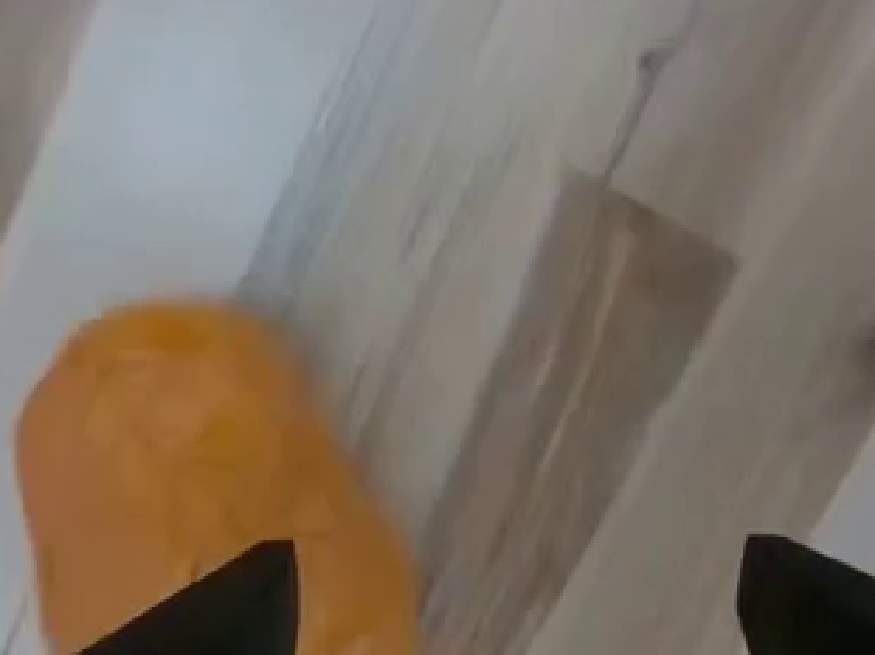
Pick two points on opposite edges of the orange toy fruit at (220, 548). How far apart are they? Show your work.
Actual size ≈ 5.7 cm
Edges: (38, 580), (385, 521)
Size in pixels = √((385 - 38)² + (580 - 521)²) = 352 px
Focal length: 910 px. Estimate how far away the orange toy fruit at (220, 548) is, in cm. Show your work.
Distance from the camera = focal length × actual size / size in pixels = 910 × 5.7 / 352 = 14.7 cm
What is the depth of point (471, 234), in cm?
18.0
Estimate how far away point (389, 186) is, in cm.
17.7
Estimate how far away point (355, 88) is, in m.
0.173
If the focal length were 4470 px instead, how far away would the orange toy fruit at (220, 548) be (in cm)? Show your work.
Distance from the camera = focal length × actual size / size in pixels = 4470 × 5.7 / 352 = 72.4 cm
